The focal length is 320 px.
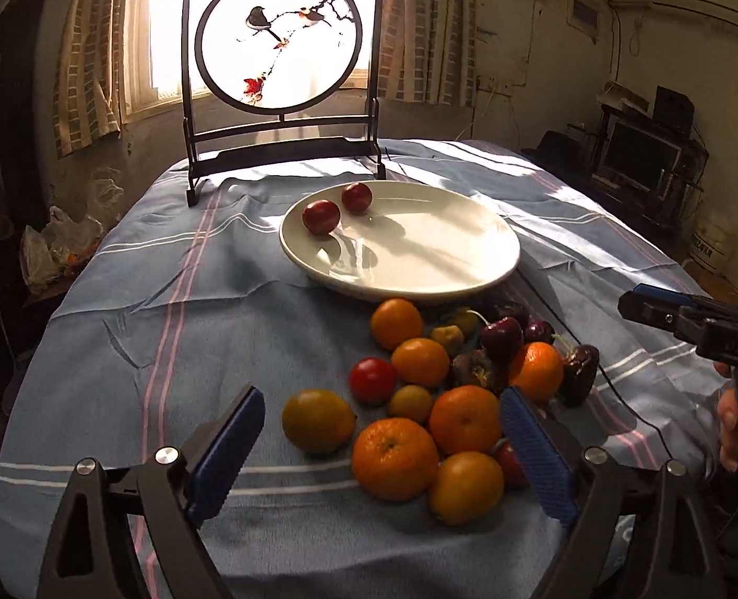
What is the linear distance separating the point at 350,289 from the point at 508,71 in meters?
1.52

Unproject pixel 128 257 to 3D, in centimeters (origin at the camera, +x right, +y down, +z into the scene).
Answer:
(-30.3, -5.3, 31.9)

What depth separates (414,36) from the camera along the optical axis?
0.83m

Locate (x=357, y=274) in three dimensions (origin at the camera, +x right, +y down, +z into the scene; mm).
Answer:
(-11, -23, 302)

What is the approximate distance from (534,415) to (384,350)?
0.16 meters

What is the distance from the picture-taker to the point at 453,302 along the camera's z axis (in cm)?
25.3

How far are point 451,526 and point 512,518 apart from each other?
3.3 cm

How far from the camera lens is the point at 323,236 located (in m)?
0.35

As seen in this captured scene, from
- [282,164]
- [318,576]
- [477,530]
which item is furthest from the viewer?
[282,164]

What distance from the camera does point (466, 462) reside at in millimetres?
139

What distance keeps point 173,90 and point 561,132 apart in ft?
6.06

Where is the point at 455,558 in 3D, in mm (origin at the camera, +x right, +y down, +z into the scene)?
(38, 118, 106)

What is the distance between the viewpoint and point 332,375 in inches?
8.47

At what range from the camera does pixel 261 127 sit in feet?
1.62

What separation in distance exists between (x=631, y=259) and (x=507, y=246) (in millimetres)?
269

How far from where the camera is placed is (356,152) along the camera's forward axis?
57.8 centimetres

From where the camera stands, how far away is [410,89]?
0.96 metres

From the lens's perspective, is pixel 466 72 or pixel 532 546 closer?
pixel 532 546

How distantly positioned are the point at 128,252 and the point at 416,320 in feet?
1.21

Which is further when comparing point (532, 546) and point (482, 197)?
point (482, 197)

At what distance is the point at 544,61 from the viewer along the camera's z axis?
1076 millimetres

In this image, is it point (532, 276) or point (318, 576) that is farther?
point (532, 276)

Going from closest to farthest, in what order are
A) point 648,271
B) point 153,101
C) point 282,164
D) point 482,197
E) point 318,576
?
point 318,576, point 648,271, point 482,197, point 282,164, point 153,101
